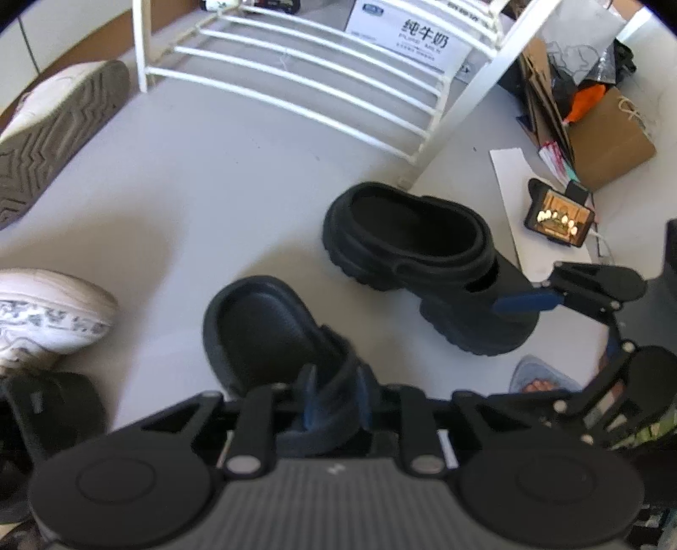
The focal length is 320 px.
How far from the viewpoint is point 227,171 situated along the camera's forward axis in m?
0.303

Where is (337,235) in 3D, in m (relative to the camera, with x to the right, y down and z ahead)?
(0.001, -0.054, 0.264)

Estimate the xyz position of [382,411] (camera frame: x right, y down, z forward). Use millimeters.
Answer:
(15, 36, 98)

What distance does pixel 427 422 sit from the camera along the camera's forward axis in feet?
0.263

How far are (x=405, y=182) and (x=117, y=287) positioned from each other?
1.068ft

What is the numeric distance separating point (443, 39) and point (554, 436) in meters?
0.642

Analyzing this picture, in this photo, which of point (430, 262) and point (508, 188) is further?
point (508, 188)

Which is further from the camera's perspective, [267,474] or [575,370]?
[575,370]

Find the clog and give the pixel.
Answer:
[262,330]

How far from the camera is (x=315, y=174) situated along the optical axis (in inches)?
12.79

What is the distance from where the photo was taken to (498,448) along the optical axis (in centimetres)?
6.4

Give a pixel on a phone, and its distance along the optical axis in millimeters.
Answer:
[559,218], 363 millimeters

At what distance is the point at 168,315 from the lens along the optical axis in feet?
0.837

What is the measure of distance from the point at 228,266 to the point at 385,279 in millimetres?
143

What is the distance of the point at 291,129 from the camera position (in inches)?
13.23

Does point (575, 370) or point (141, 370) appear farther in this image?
point (575, 370)

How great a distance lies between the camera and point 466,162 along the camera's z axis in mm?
381

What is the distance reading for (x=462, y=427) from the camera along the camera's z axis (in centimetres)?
8.2

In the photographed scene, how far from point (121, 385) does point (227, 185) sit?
222mm
